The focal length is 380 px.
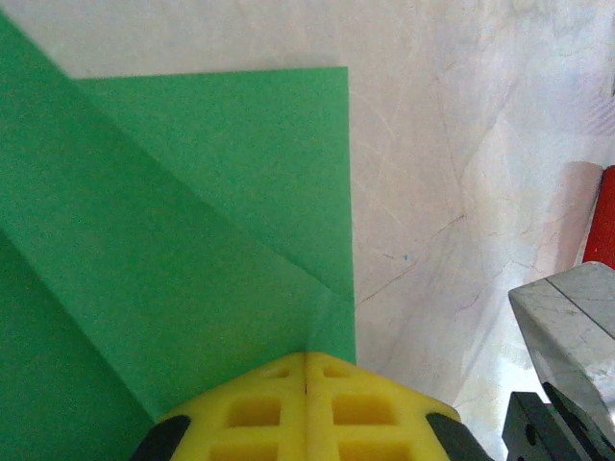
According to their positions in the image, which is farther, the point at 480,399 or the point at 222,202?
the point at 480,399

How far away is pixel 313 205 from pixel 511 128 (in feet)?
0.431

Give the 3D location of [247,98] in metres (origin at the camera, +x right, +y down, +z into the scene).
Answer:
(-0.010, -0.024, 0.069)

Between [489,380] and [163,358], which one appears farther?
[489,380]

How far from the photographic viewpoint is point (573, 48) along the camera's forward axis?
0.217 m

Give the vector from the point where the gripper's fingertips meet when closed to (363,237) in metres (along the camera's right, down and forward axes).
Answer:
(0.016, -0.034, 0.011)

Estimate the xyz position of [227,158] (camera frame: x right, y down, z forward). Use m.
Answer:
(-0.014, -0.013, 0.068)

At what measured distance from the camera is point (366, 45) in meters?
0.089

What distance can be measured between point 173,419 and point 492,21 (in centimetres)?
15.7

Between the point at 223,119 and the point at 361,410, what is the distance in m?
0.060

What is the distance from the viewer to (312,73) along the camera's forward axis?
79 millimetres

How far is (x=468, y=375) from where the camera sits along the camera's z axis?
0.649ft

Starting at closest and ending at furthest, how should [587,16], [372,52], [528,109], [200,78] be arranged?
[200,78] < [372,52] < [528,109] < [587,16]

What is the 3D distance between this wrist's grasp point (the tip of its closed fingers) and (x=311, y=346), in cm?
0.7

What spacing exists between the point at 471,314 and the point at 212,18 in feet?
0.561

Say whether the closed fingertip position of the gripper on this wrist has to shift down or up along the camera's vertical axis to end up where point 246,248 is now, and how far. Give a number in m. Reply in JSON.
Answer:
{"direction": "up", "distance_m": 0.032}

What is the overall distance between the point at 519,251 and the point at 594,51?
0.521ft

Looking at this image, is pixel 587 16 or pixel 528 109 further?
pixel 587 16

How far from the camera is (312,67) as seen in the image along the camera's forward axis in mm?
78

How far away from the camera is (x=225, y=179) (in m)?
0.069

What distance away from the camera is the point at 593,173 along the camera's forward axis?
0.352 m

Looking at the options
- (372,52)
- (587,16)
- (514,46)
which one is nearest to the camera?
(372,52)

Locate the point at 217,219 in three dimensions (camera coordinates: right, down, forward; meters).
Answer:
(-0.016, -0.002, 0.070)

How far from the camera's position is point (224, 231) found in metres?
0.071

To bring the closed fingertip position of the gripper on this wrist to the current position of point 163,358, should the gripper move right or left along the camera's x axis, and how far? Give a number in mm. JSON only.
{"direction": "left", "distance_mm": 26}

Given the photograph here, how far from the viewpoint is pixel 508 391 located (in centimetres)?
27.9

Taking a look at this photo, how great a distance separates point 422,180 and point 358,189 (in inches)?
1.31
